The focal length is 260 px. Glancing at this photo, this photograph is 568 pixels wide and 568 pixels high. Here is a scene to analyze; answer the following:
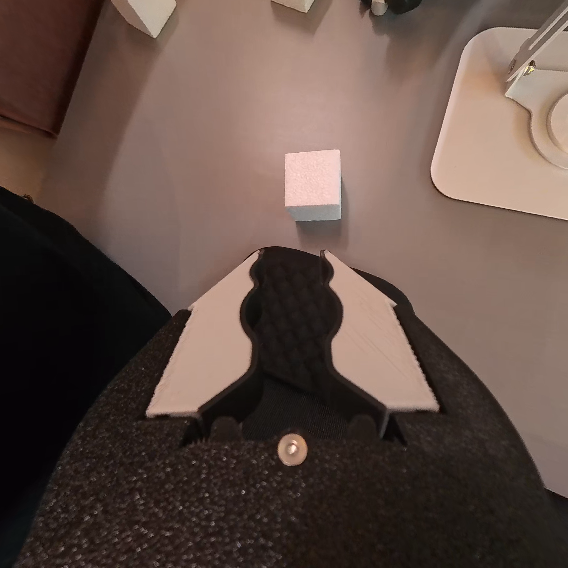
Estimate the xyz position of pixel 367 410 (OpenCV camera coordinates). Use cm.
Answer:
(2.1, 3.1, 6.5)

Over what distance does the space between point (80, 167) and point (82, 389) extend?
0.285 m

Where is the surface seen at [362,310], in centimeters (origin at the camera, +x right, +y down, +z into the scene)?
(2.8, 0.9, 9.3)

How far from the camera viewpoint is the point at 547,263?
0.741 ft

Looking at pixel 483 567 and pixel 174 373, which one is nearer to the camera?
pixel 483 567

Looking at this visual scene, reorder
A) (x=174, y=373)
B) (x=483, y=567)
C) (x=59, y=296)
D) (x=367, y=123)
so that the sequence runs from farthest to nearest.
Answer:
1. (x=367, y=123)
2. (x=59, y=296)
3. (x=174, y=373)
4. (x=483, y=567)

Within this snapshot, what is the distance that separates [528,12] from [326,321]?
35.0 cm

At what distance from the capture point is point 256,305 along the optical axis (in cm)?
10.6

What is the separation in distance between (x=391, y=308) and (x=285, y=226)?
0.206 m

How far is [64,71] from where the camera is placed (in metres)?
0.364

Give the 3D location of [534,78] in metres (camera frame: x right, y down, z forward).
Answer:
(0.229, -0.188, 0.227)

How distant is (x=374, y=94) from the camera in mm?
267

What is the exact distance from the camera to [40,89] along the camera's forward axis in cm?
35.0

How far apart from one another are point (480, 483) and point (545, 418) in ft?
0.884

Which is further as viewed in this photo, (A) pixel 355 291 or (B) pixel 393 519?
(A) pixel 355 291

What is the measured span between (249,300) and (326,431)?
20.2cm

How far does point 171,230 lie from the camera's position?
31.4 cm

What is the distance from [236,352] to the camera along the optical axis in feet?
0.255

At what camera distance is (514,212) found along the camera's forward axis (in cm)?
23.3

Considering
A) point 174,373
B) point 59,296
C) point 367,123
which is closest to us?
point 174,373

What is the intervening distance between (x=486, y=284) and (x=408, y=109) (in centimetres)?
18.8

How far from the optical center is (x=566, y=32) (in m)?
0.225

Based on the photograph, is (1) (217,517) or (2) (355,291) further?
(2) (355,291)
